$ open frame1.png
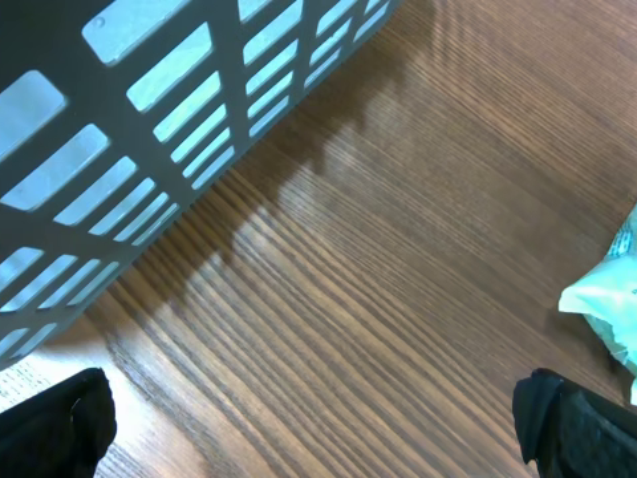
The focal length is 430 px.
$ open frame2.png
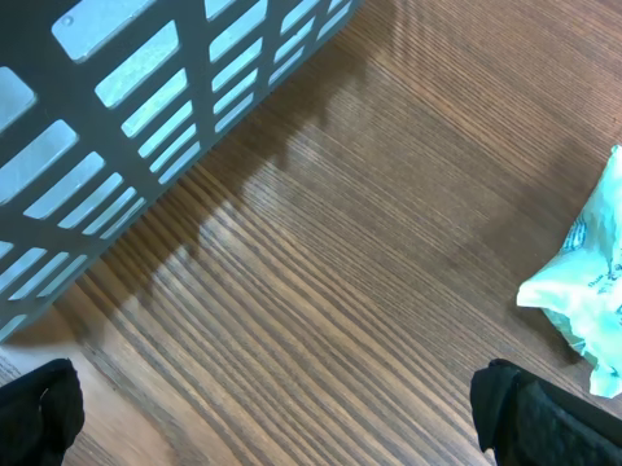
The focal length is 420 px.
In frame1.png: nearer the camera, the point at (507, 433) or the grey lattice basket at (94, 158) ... grey lattice basket at (94, 158)
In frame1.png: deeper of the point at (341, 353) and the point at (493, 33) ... point at (493, 33)
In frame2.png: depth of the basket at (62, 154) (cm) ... 10.8
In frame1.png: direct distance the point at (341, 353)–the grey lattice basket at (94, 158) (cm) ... 16.4
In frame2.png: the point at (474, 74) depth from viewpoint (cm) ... 27.9
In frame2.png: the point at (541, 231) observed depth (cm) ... 26.1
